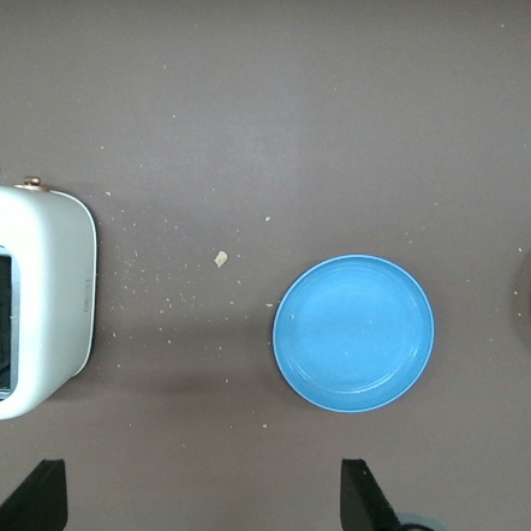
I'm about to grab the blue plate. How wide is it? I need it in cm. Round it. 20 cm
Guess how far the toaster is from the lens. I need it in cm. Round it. 41 cm
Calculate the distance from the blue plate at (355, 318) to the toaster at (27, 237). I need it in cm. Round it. 39 cm
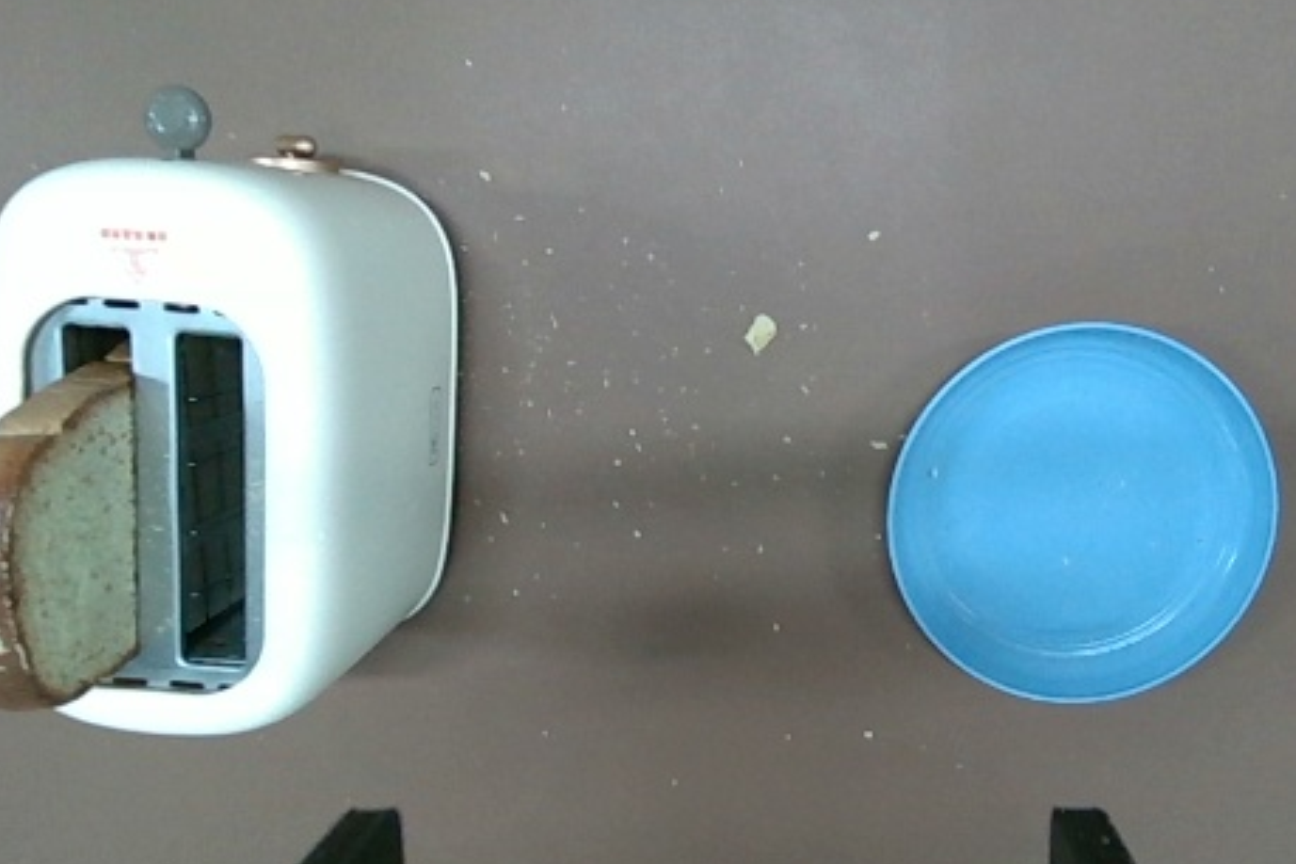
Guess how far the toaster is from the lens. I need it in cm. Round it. 40 cm
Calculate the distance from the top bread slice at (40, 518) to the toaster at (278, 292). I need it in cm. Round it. 11 cm
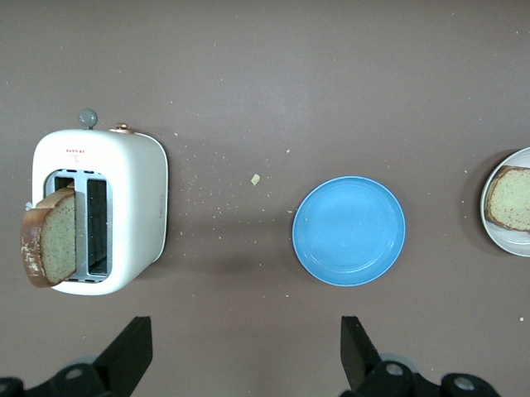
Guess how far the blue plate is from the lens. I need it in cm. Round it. 58 cm
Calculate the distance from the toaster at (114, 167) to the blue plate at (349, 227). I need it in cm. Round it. 39 cm
